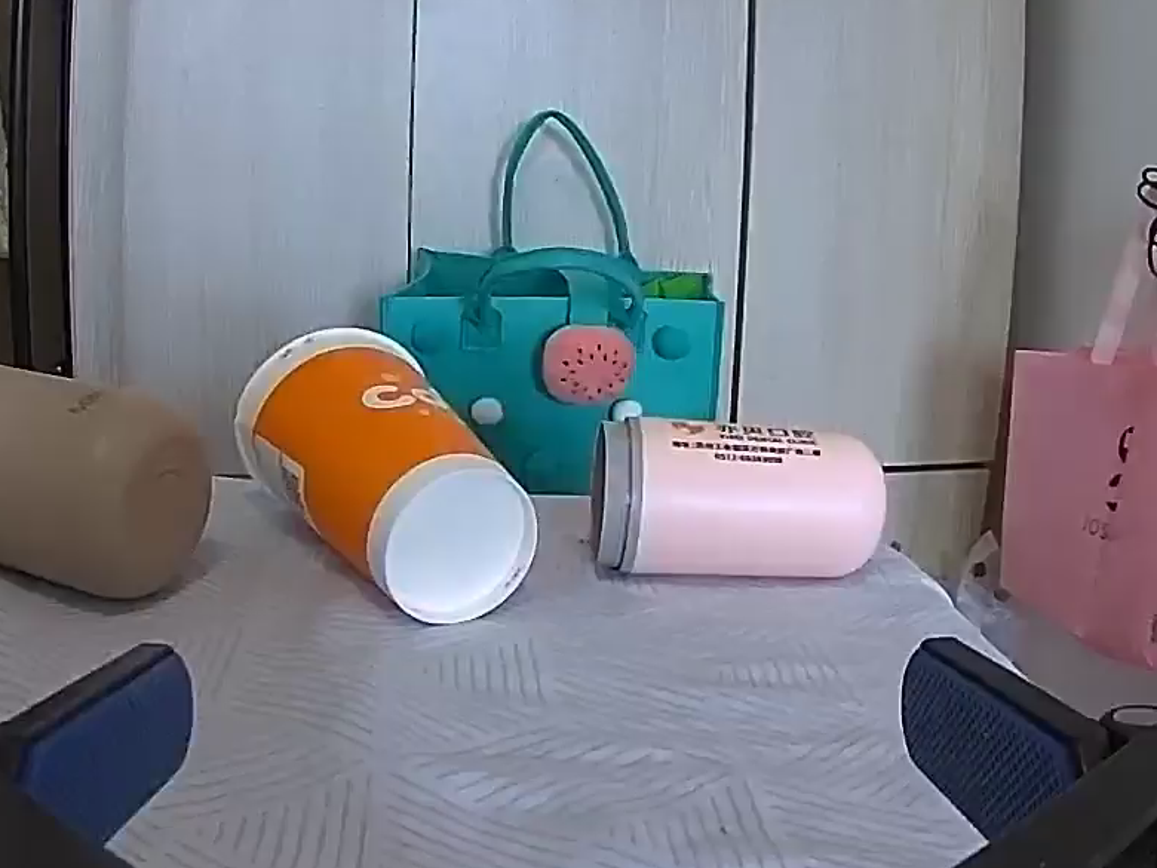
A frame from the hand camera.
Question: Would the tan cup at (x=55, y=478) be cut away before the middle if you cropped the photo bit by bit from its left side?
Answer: yes

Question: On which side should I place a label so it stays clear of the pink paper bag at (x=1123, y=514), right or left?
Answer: left

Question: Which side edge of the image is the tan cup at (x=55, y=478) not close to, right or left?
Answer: right

